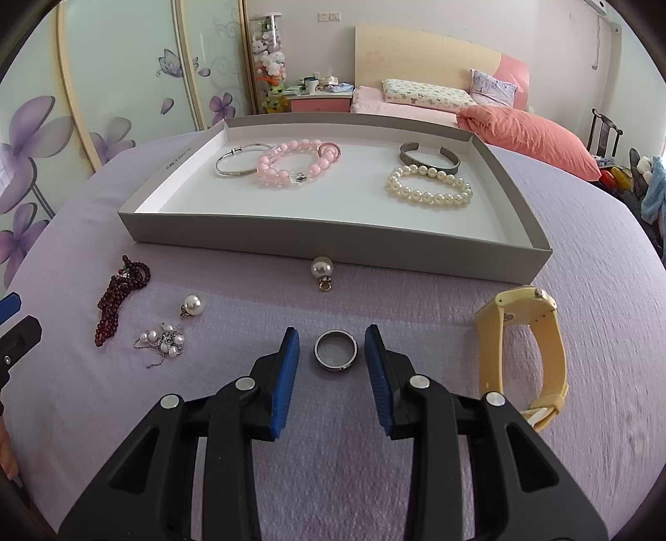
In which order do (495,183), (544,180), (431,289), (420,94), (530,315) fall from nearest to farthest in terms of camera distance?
(530,315)
(431,289)
(495,183)
(544,180)
(420,94)

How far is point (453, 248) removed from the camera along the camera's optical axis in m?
0.130

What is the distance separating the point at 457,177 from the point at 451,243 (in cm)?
14.4

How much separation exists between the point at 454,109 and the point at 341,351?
1.783 m

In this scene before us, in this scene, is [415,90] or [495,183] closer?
[495,183]

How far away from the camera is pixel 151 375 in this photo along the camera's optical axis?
0.112 m

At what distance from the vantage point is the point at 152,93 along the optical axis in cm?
80.8

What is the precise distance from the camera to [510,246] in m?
0.120

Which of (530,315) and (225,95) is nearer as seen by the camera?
(530,315)

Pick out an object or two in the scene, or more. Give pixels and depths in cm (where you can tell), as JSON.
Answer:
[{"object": "silver bangle", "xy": [235, 162]}, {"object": "silver ring", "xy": [335, 350]}, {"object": "red beads", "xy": [119, 291], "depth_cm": 14.2}, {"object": "pearl pendant", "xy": [321, 269], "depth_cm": 14.8}, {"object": "pink bead bracelet", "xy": [291, 163]}, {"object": "grey tray", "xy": [333, 246], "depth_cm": 14.7}]

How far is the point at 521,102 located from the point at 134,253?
2.528m

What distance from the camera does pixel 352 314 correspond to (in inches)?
5.45

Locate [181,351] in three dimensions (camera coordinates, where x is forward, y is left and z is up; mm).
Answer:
(123, 86, -47)

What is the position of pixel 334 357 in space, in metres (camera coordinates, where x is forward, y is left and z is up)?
(0.123, -0.001, -0.044)

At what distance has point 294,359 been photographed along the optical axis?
102 mm

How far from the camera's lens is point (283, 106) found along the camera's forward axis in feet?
5.644

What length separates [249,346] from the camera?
0.417ft

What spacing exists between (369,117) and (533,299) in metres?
0.265
